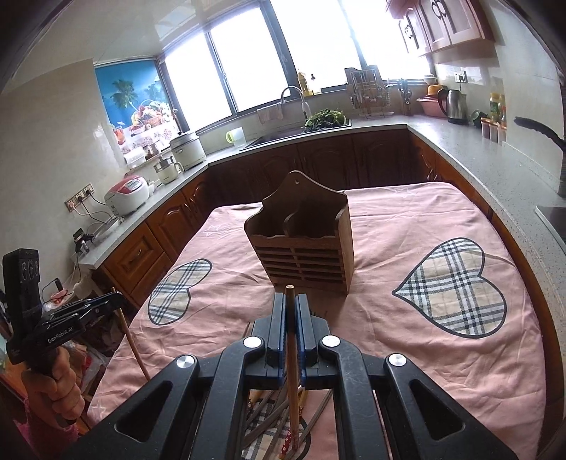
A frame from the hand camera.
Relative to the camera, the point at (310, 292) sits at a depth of 35.6 centimeters.
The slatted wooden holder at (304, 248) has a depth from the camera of 30.3 centimeters.
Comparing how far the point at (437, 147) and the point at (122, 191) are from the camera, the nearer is the point at (437, 147).
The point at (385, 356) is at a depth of 23.2 centimeters.
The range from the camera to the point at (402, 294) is 29.5 centimeters.
